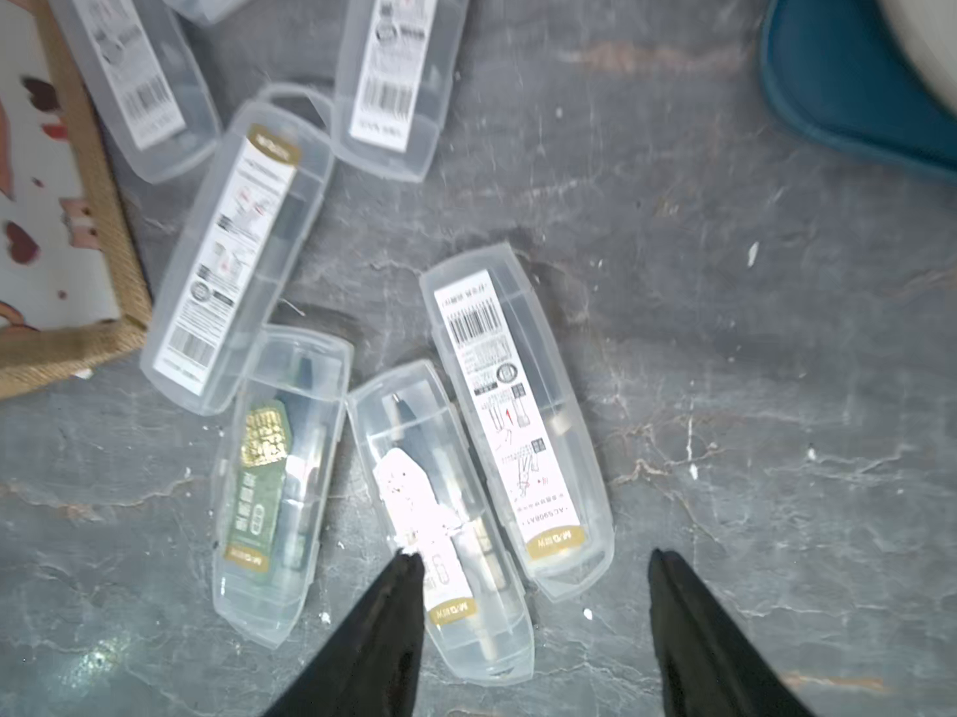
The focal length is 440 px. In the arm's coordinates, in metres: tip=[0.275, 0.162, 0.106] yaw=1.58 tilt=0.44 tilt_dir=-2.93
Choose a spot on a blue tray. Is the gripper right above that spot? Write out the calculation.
Blue tray: at (842, 86)
Going straight down, the gripper lands at: (559, 449)
Error right in the image ≈ 0.109 m
Error up in the image ≈ 0.136 m
Image right, in the arm's axes = (cos(yaw), sin(yaw)) = (cos(1.58), sin(1.58)) = (-0.009, 1.000)
Image up, in the arm's axes = (-sin(yaw), cos(yaw)) = (-1.000, -0.009)
Move = error right × image right + error up × image up = 0.109 × (-0.009, 1.000) + 0.136 × (-1.000, -0.009) = (-0.137, 0.108) m
Goal = tip + move = (0.275, 0.162) + (-0.137, 0.108) = (0.138, 0.270) m
Distance to move = √((-0.137)² + 0.108²) = 0.174 m
Lined up (within 0.02 m)? 0.174 ≥ 0.02, so no
